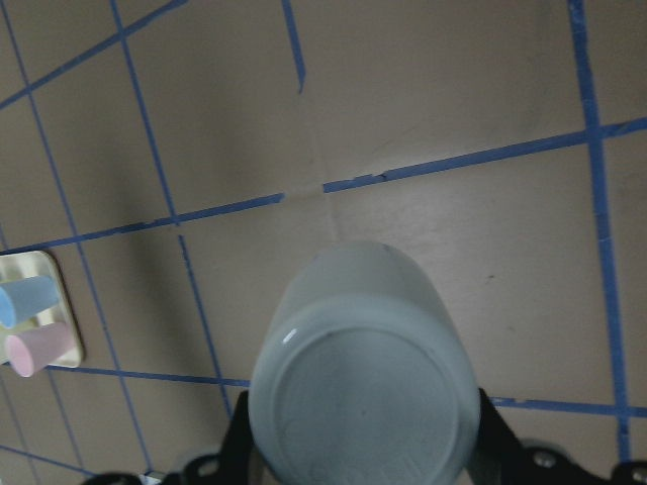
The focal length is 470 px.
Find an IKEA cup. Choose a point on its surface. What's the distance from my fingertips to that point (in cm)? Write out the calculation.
Where the fingertips would meet: pixel (360, 415), depth ~ 16.0 cm
IKEA cup: pixel (365, 389), depth ~ 12.4 cm
Forward = object depth - fingertip depth = 12.4 - 16.0 = -3.6 cm
Right of the fingertips ~ -0.1 cm
Down from the fingertips ~ -2.0 cm
Distance = sqrt(forward**2 + right**2 + down**2) = sqrt((-3.6)**2 + (-0.1)**2 + (-2.0)**2) = 4.1 cm
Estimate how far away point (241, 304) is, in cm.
60.5
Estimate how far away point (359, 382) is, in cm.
12.4
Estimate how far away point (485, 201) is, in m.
0.415
